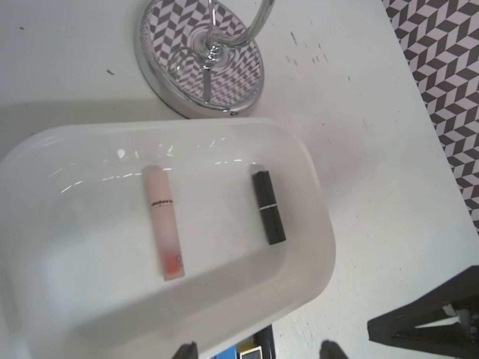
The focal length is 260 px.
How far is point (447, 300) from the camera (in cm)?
16.1
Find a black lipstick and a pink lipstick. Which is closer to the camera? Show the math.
Black lipstick: pixel (269, 208), depth ≈ 30.1 cm
Pink lipstick: pixel (163, 224), depth ≈ 24.0 cm
Compare the depths: 24.0 < 30.1
Answer: pink lipstick
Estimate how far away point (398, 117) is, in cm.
51.1
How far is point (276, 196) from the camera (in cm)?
31.9
